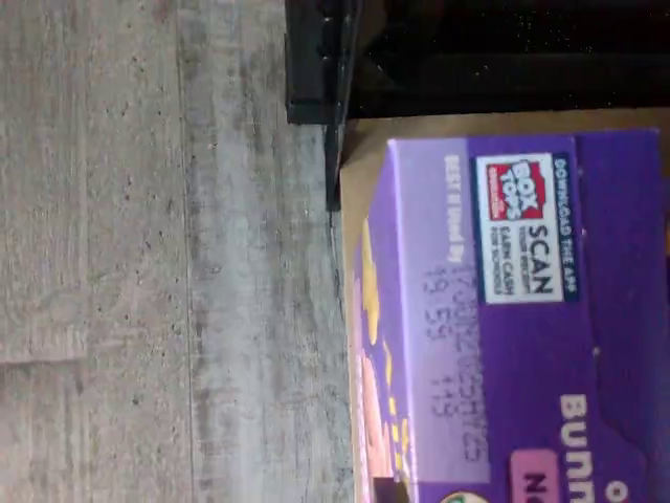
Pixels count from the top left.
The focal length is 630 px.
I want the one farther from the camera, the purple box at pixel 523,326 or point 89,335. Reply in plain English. Probably point 89,335.
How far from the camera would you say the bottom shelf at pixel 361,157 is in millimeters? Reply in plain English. That's 311 millimeters.
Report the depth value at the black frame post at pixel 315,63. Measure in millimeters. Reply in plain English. 315 millimeters.
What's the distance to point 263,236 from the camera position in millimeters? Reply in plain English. Maybe 379 millimeters.
